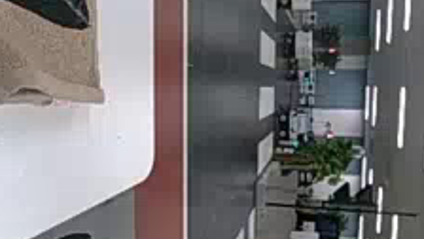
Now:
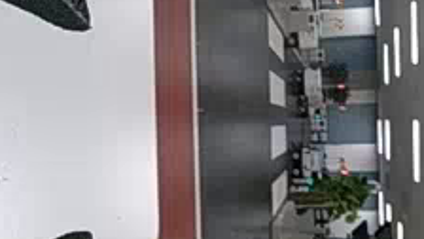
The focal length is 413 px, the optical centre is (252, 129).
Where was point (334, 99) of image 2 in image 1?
[324, 63]
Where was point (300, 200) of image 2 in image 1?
[285, 161]
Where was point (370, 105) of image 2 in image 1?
[359, 71]
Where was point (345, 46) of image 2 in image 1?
[338, 10]
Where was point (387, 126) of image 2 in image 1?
[374, 92]
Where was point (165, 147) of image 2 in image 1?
[154, 100]
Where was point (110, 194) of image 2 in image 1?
[112, 117]
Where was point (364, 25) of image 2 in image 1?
out of view
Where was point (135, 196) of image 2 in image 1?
[133, 123]
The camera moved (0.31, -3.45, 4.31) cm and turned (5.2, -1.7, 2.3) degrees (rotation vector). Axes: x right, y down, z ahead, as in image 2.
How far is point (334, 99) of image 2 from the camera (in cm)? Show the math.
Same point in image 1: (324, 63)
Lens distortion: small
Corrected for the turn = (324, 63) rotated by (-5.2, 1.7, -2.3) degrees = (334, 98)
Parallax in y = 98 - 99 = -1 px, too small to triangulate
Depth by eye: about 1176.1 cm
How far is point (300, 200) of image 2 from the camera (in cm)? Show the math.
Same point in image 1: (285, 161)
Lens distortion: small
Corrected for the turn = (285, 161) rotated by (-5.2, 1.7, -2.3) degrees = (300, 198)
Parallax in y = 198 - 200 = -2 px, too small to triangulate
Depth by eye: about 863.1 cm
